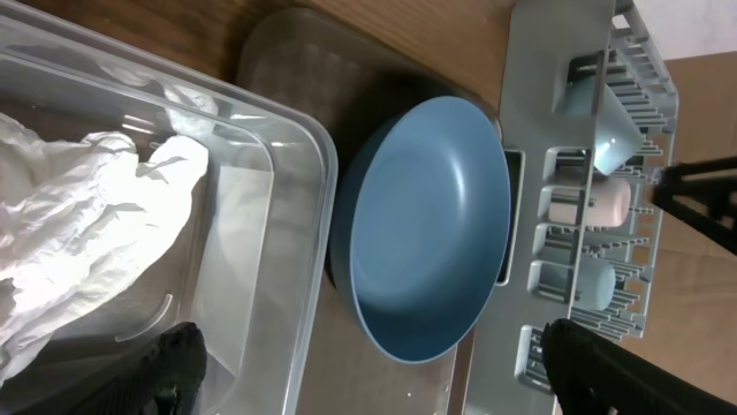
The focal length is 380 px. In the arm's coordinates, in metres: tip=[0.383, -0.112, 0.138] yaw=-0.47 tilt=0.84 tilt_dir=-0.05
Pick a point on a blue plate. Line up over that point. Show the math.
Blue plate: at (426, 225)
Spot straight below the gripper: (175, 244)
Gap right in the image ~ 0.213 m
Gap up in the image ~ -0.017 m, after correcting for the viewing angle (in raw pixels, the point is above the landing spot)
Image right, in the arm's axes = (cos(yaw), sin(yaw)) = (cos(-0.47), sin(-0.47)) = (0.892, -0.453)
Image up, in the arm's axes = (-sin(yaw), cos(yaw)) = (0.453, 0.892)
Move = gap right * image right + gap up * image up = 0.213 * (0.892, -0.453) + (-0.017) * (0.453, 0.892) = (0.182, -0.112) m
Target = tip + move = (0.383, -0.112) + (0.182, -0.112) = (0.565, -0.224) m
Length of the move = sqrt(0.182**2 + (-0.112)**2) = 0.214 m
Lined up already (within 0.02 m)? 0.214 >= 0.02, so no
